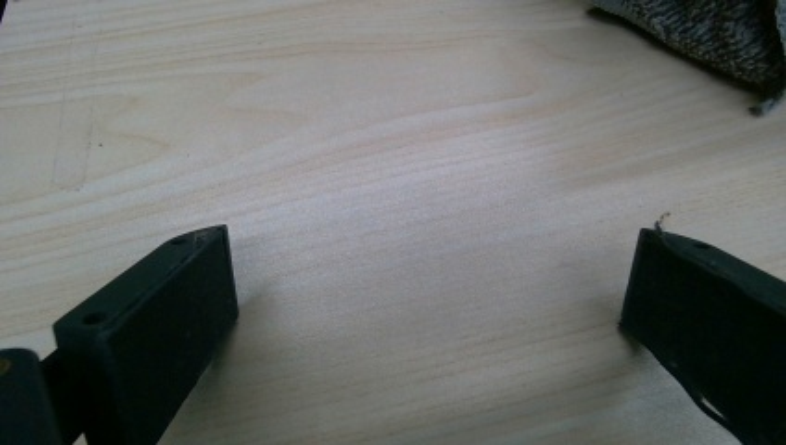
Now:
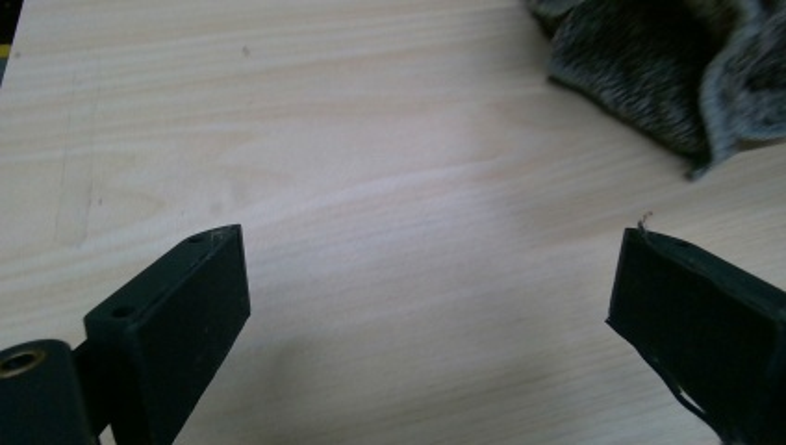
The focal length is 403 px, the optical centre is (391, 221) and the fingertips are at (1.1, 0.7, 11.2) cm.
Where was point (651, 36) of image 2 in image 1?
out of view
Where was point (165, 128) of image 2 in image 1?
[170, 70]
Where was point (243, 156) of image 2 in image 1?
[253, 97]
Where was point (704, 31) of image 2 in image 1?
out of view
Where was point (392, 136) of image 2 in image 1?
[415, 73]
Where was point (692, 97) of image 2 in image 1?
[763, 15]
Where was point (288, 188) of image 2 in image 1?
[301, 128]
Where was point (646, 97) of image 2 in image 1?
[705, 20]
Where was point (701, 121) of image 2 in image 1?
[774, 42]
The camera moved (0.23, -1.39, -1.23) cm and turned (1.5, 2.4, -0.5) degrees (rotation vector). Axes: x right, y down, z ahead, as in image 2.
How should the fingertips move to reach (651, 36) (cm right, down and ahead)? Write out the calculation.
Match in image 1: out of view, so can't triangulate
Depth by eye ≈ 12.7 cm
Right of the camera = (x - centre x) × depth / focal length = (651 - 391) × 12.7 / 403 = 8.2 cm
Down from the camera = (y - centre y) × depth / focal length = (36 - 221) × 12.7 / 403 = -5.8 cm
Offset = (right, down, depth) - fingertips = (8.2, -5.8, 12.7) - (1.1, 0.7, 11.2) = (7.1, -6.5, 1.5) cm
Would the fingertips close on that exact spot? no
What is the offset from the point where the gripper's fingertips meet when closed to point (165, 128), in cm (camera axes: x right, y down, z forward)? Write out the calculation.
Match in image 1: (170, 70)
Lens distortion: small
With the camera's turn undone = (170, 70) rotated by (-1.5, -2.4, 0.5) degrees = (151, 76)
Shift in y = 76 - 128 = -52 px
Pixels from centre = 76 - 221 = -145 px
Depth = (focal length × move down - pixels from centre × move ahead) / shift = (403 × (-1.39) - (-145) × (-1.23)) / (-52) = (-560.17 - 178.35) / (-52) = -738.52 / (-52) = 14.2 cm
Right of the camera = (x - centre x) × depth / focal length = (165 - 391) × 14.2 / 403 = -8.0 cm
Down from the camera = (y - centre y) × depth / focal length = (128 - 221) × 14.2 / 403 = -3.3 cm
Offset = (right, down, depth) - fingertips = (-8.0, -3.3, 14.2) - (1.1, 0.7, 11.2) = (-9.1, -4.0, 3.0) cm
Would the fingertips close on that exact spot? no
